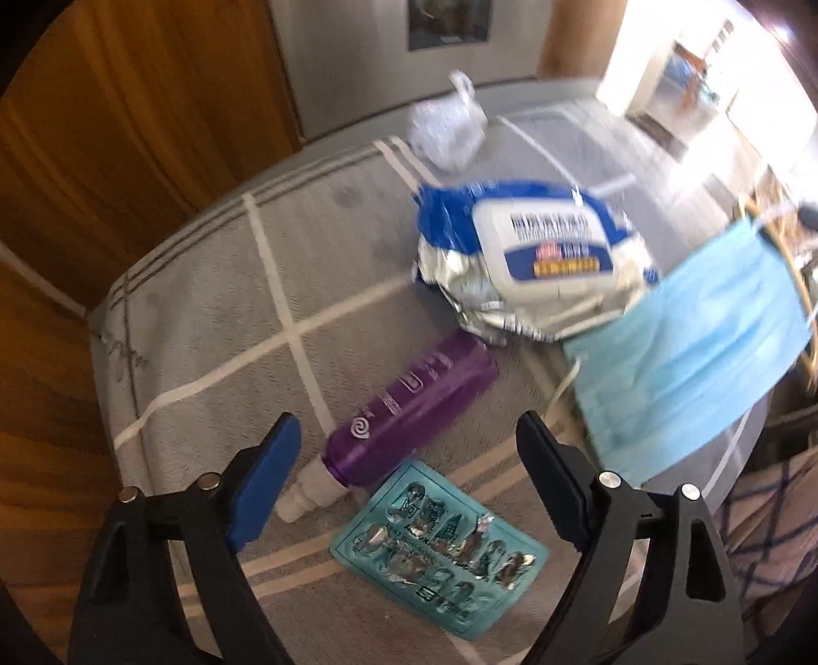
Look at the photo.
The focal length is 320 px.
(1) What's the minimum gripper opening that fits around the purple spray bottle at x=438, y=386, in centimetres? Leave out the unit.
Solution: 3
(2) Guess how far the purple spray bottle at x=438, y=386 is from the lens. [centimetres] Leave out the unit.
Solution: 14
